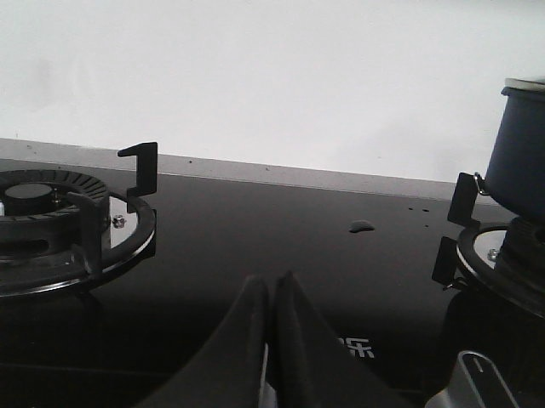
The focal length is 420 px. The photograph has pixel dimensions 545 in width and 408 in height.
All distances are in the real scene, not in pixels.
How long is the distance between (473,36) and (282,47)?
242 mm

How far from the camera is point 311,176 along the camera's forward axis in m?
0.550

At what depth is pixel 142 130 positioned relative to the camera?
1.822ft

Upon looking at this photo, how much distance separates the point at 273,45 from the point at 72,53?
9.72 inches

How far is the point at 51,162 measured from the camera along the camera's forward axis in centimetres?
49.6

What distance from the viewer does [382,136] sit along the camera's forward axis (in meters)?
0.569

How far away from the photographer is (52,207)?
1.035ft

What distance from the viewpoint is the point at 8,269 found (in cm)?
26.8

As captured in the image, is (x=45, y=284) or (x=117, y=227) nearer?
(x=45, y=284)

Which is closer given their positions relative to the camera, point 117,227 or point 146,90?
point 117,227

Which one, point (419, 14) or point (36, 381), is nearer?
point (36, 381)

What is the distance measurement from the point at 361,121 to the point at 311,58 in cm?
10.7

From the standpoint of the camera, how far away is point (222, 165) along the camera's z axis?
1.811ft

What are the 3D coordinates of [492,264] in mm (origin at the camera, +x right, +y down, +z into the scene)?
(176, 62, 340)

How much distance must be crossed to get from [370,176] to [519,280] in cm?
27.9

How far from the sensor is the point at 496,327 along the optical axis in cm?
27.5

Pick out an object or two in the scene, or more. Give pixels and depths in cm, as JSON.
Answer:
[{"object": "pot", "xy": [521, 145], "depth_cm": 29.9}, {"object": "empty burner", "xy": [50, 229], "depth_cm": 28.2}]

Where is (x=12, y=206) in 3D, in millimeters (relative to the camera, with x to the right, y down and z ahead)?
(-183, 14, 298)
